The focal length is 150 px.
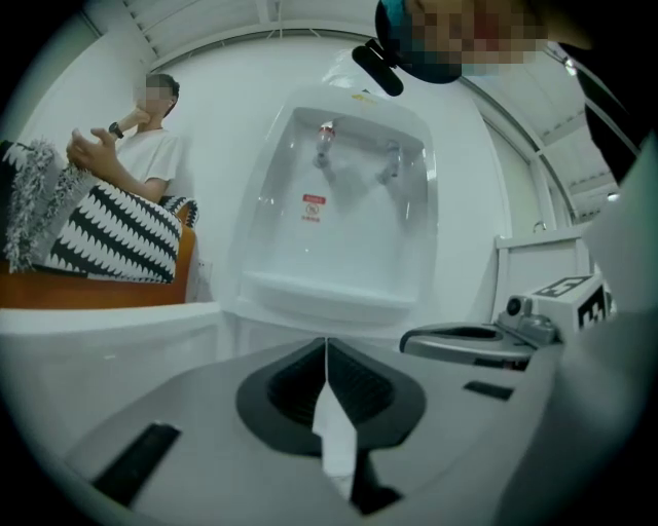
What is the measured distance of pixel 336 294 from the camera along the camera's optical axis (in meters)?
0.152

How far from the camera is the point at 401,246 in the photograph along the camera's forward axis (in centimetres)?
23.2

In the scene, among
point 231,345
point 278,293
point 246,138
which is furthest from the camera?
point 246,138

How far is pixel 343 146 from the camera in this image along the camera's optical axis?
0.772 feet

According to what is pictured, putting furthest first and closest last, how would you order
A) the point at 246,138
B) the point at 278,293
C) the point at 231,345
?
the point at 246,138 → the point at 231,345 → the point at 278,293

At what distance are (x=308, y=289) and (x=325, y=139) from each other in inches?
7.99

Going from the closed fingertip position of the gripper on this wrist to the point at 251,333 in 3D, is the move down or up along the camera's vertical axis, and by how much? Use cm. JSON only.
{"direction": "down", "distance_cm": 5.7}

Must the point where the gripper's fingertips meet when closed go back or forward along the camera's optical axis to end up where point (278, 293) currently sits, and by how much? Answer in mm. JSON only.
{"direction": "forward", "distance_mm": 48}

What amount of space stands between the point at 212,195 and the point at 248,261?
0.507 meters

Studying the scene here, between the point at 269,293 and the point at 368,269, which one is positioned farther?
the point at 368,269

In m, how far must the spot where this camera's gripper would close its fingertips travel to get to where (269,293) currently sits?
0.090

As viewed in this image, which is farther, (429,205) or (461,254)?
(461,254)

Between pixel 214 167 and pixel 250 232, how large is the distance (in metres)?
0.581

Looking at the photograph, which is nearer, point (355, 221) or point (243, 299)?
point (243, 299)

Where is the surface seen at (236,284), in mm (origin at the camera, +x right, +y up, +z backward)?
(-113, -26, -175)

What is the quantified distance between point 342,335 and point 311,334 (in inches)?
2.44

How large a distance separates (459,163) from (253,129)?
1.020 metres

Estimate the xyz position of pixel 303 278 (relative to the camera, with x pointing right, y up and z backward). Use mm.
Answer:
(-34, -23, -213)

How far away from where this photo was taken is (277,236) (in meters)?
0.211

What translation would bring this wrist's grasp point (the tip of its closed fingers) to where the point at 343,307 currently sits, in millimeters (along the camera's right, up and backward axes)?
(9, 5, -51)

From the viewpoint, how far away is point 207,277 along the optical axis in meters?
0.453

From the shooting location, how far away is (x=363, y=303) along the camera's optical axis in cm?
15.5

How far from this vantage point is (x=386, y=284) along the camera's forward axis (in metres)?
0.226

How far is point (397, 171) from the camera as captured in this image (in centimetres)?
19.7

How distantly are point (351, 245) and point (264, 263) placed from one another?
125 millimetres

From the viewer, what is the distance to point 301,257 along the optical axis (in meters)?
0.215

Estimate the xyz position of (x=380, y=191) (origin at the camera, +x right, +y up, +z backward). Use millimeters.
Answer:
(87, 118, -236)
